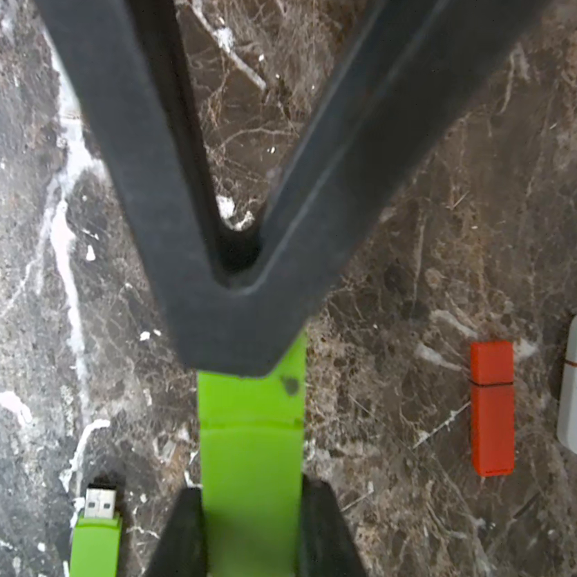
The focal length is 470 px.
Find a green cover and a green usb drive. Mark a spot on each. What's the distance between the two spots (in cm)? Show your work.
Green cover: at (253, 412), depth ≈ 8.3 cm
Green usb drive: at (97, 535), depth ≈ 18.8 cm
Difference across the image ≈ 10.4 cm
Depth difference = 18.8 − 8.3 = 10.5 cm
Distance = √(difference across the image² + depth difference²) = √(10.4² + 10.5²) = 14.8 cm
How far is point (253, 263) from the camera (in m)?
0.07
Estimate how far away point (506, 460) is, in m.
0.20
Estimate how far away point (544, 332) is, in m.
0.21
